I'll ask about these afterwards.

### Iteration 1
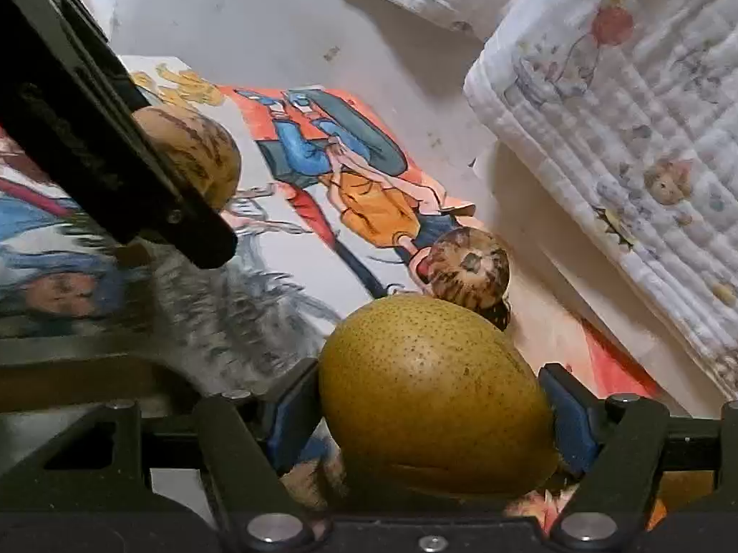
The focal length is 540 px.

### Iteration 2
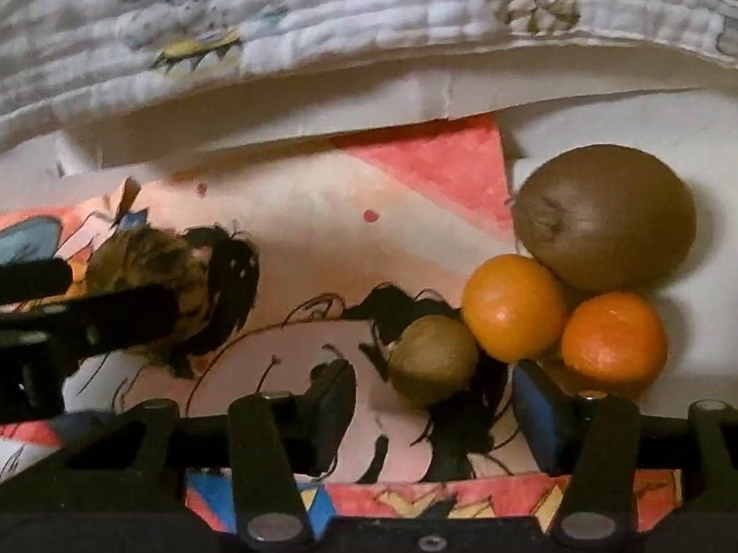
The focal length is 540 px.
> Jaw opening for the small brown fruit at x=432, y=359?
2.9 centimetres
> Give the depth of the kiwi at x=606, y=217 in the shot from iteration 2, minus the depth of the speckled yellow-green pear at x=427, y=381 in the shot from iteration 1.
4.4 centimetres
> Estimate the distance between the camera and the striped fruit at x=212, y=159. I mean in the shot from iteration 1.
17.2 centimetres
